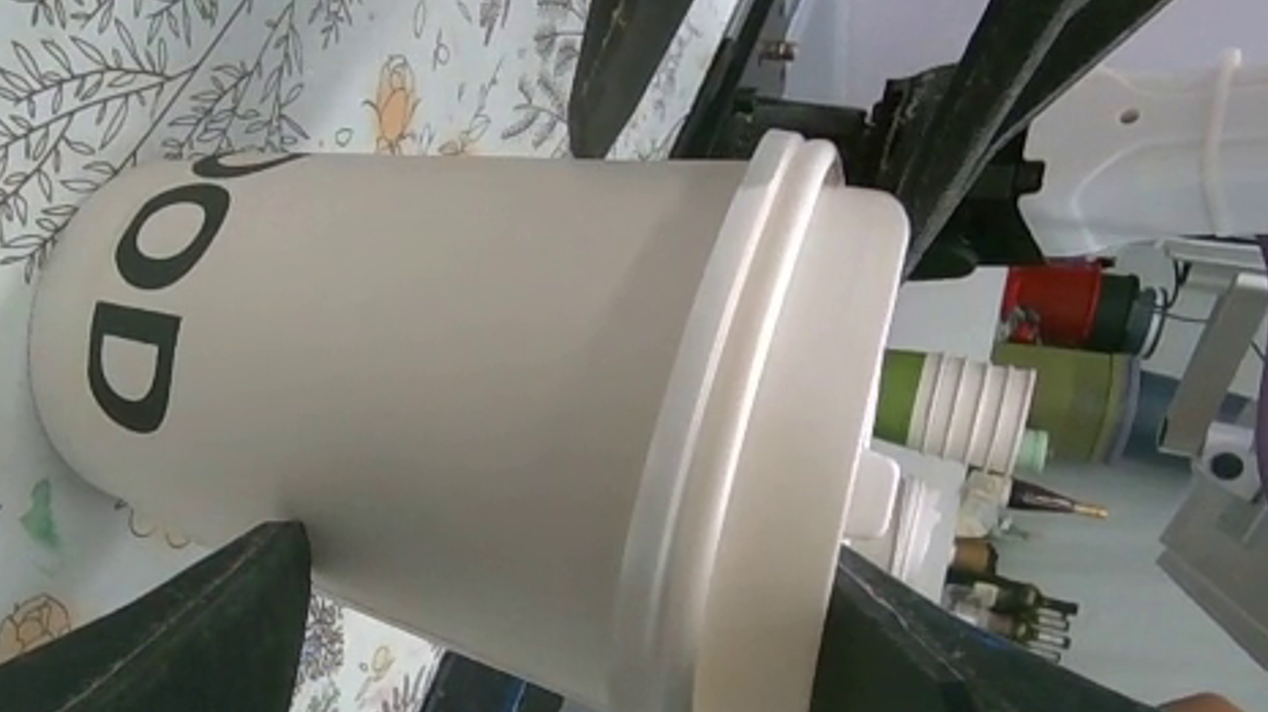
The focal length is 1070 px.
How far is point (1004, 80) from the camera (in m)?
0.130
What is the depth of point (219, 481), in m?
0.151
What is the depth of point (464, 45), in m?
0.270
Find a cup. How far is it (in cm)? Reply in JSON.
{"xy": [557, 402], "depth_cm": 12.3}
